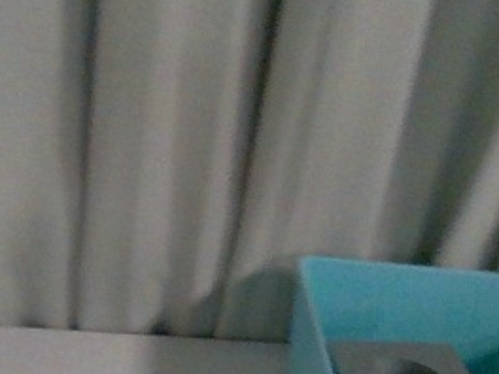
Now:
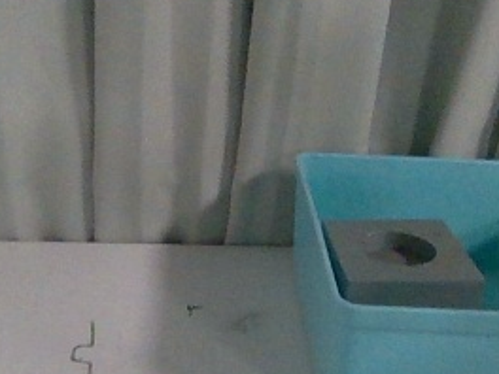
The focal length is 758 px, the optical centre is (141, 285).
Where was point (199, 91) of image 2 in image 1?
[199, 187]
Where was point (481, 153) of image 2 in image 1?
[486, 260]
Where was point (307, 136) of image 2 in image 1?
[309, 238]
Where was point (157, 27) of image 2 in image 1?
[160, 121]
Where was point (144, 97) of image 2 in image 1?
[141, 191]
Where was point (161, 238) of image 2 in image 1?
[149, 329]
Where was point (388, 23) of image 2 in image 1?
[402, 129]
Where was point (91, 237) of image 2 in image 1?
[74, 324]
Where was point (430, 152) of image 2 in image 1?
[434, 257]
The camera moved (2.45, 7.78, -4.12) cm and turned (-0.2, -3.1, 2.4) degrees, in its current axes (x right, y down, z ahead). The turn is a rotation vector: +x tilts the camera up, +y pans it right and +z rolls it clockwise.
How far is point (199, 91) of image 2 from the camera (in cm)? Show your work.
Match in image 1: (199, 187)
Lens distortion: small
With the camera's turn undone = (199, 187) rotated by (0.2, 3.1, -2.4) degrees = (236, 181)
Parallax in y = 181 − 91 = 90 px
Pixels from centre = 181 − 285 = -104 px
Depth = (focal length × move down − pixels from centre × move ahead) ÷ parallax = (758 × 7.78 − (-104) × (-4.12)) ÷ 90 = (5897.24 − 428.48) ÷ 90 = 5468.76 ÷ 90 = 60.8 cm
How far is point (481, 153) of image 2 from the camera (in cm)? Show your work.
Match in image 1: (486, 260)
Lens distortion: small
With the camera's turn undone = (486, 260) rotated by (0.2, 3.1, -2.4) degrees = (535, 241)
Parallax in y = 241 − 153 = 88 px
Pixels from centre = 241 − 285 = -44 px
Depth = (focal length × move down − pixels from centre × move ahead) ÷ parallax = (758 × 7.78 − (-44) × (-4.12)) ÷ 88 = (5897.24 − 181.28) ÷ 88 = 5715.96 ÷ 88 = 65.0 cm
